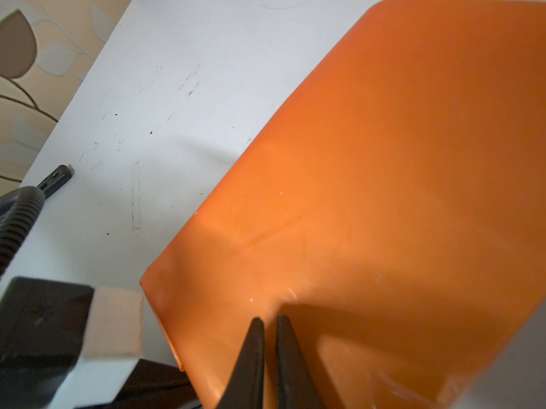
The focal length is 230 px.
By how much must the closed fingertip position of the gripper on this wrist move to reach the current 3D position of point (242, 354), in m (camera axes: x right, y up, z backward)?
(-0.007, 0.004, 0.023)

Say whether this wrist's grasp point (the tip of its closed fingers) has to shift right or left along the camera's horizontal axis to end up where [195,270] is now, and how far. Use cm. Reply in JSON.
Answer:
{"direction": "left", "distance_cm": 4.0}

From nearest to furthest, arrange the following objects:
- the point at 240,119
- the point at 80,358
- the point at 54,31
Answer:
the point at 80,358, the point at 240,119, the point at 54,31

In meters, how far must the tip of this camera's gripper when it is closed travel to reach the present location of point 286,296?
0.015

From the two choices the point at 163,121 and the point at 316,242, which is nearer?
the point at 316,242

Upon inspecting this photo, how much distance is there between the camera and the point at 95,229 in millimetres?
289

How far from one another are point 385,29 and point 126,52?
0.461 meters

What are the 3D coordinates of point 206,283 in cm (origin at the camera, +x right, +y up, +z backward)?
(-3.5, -3.8, -12.0)

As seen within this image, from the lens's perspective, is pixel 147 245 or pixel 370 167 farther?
pixel 147 245

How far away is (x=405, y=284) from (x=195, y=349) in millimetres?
99

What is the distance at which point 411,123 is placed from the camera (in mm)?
99

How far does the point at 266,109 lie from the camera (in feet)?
0.770

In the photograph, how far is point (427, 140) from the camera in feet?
0.311

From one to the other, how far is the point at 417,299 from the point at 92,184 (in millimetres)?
394

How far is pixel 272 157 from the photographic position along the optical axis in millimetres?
121

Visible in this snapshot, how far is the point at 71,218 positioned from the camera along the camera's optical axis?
316 mm

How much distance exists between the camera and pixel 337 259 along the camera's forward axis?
9.7 cm

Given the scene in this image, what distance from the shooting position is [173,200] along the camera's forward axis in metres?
0.250

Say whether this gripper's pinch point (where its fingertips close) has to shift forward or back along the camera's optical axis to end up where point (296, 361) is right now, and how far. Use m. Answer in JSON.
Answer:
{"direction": "back", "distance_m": 0.025}

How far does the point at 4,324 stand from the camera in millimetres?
71

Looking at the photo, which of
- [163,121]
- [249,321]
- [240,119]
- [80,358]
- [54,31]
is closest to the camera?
[80,358]

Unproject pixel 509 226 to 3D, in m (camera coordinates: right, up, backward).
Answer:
(0.079, -0.007, -0.078)

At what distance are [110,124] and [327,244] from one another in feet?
1.294

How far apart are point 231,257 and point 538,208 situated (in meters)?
0.118

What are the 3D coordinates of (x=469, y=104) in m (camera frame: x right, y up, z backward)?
(0.079, 0.038, -0.093)

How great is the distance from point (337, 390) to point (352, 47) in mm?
148
